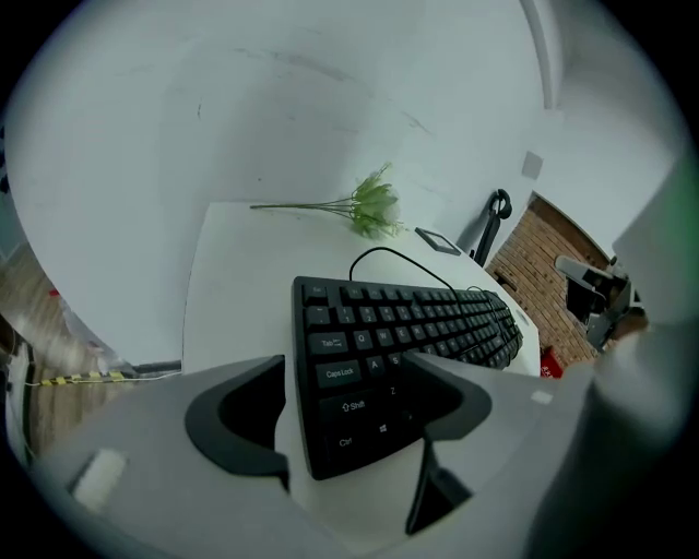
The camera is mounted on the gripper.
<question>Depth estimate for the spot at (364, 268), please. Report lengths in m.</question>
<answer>I'd say 0.261 metres.</answer>
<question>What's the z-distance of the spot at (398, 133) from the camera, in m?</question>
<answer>Roughly 0.326 metres from the viewpoint.</answer>
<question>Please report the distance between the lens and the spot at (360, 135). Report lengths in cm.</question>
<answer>30.0 centimetres or so.</answer>
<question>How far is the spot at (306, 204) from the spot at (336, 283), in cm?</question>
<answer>Somewhere around 27.4 centimetres.</answer>
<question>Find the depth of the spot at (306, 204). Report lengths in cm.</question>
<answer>Its depth is about 32.8 centimetres.</answer>
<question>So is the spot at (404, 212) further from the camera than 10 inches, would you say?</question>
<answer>Yes.</answer>
